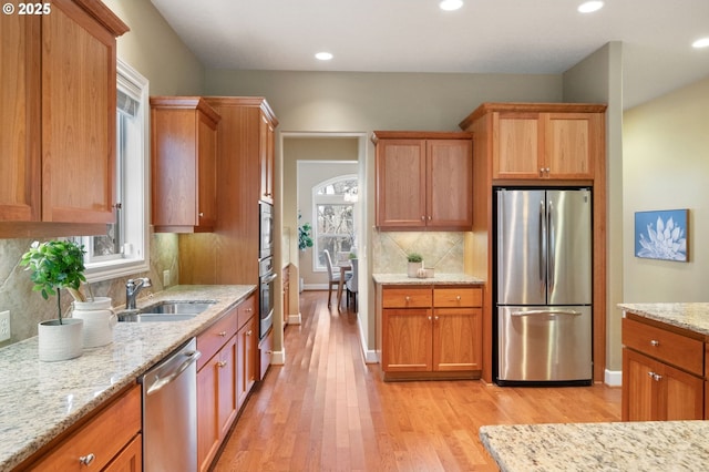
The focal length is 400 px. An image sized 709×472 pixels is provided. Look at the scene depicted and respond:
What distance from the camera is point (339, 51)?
144 inches

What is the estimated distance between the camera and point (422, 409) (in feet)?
10.1

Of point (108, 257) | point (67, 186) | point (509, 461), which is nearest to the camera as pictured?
point (509, 461)

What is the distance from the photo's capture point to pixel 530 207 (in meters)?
3.44

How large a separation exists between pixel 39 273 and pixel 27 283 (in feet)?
1.37

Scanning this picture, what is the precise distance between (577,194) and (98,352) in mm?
3591

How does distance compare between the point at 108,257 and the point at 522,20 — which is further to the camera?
the point at 522,20

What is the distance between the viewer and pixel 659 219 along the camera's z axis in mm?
4879

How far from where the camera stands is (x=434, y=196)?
3.83m

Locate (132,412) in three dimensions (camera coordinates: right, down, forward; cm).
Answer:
(-74, 59, 134)

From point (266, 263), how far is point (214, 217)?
639 mm

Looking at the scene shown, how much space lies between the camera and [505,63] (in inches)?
155

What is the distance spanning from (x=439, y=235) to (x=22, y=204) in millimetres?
3488

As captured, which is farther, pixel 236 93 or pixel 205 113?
pixel 236 93

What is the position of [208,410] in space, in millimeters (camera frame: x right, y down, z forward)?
(-781, 935, 2146)

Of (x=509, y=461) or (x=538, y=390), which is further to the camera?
(x=538, y=390)

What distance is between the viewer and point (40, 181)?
1.25 m

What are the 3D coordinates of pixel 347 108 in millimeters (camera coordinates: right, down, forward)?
(-74, -1309, 4098)

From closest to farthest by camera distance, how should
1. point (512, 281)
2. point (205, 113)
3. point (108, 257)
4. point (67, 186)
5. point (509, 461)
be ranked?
point (509, 461) → point (67, 186) → point (108, 257) → point (205, 113) → point (512, 281)

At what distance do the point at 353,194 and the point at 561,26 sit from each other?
604 cm

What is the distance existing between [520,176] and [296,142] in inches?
153

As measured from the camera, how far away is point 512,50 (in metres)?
3.65

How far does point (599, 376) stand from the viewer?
11.7ft
